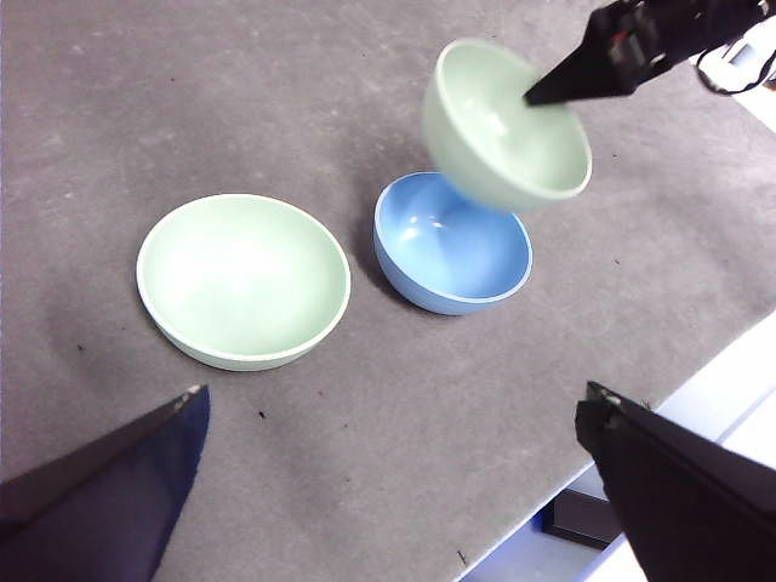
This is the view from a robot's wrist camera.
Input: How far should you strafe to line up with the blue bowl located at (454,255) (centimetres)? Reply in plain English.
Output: Probably 5.2 centimeters right.
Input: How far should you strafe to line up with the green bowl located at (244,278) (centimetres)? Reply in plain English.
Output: Probably 11.6 centimeters left.
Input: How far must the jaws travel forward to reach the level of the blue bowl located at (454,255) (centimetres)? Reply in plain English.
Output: 36.4 centimeters.
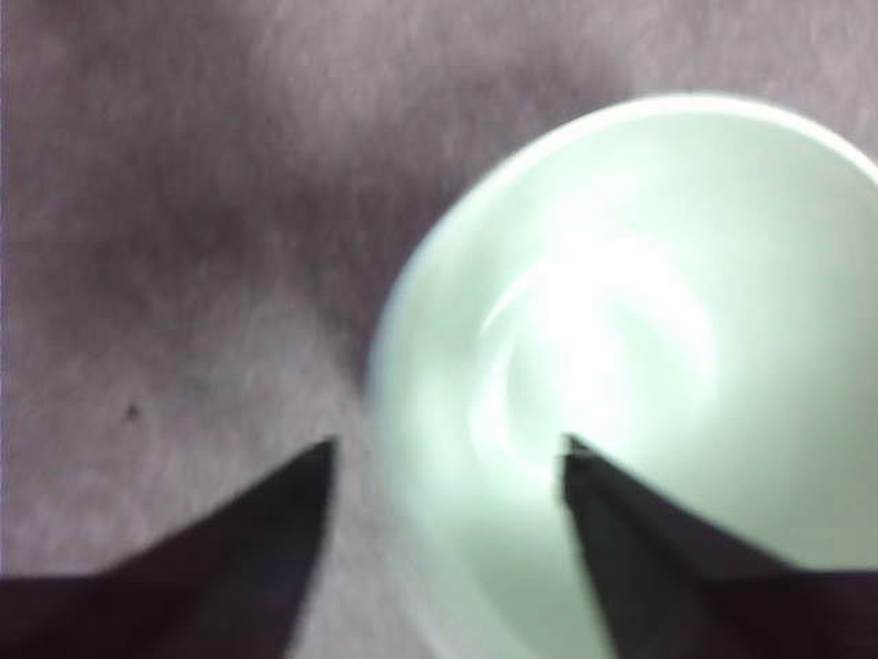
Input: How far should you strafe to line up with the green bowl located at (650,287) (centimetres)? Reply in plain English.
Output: Probably 6.9 centimeters right.
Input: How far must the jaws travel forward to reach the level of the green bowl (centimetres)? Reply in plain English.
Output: 9.1 centimeters.
